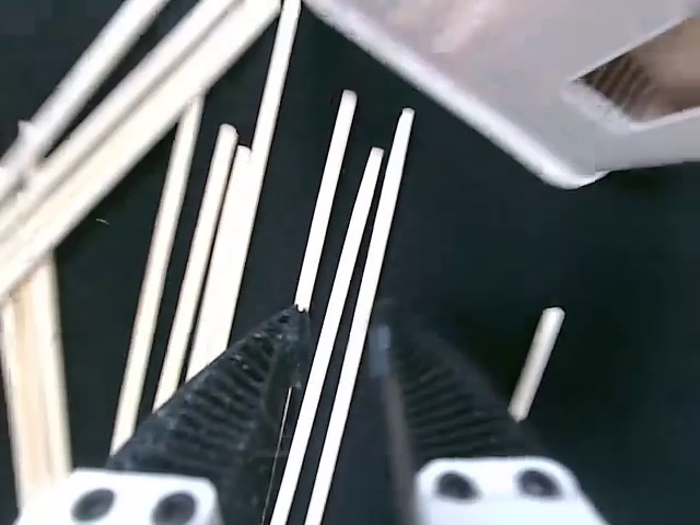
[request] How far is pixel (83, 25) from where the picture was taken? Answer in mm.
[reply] 175
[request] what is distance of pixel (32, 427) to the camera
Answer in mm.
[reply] 183
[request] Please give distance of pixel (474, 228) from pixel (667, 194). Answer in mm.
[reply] 80
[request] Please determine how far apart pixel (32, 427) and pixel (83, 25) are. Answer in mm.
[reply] 146
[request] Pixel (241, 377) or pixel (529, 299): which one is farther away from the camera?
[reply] pixel (529, 299)
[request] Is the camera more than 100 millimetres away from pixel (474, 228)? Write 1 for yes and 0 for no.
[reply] 1
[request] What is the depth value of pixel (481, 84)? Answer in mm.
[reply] 173
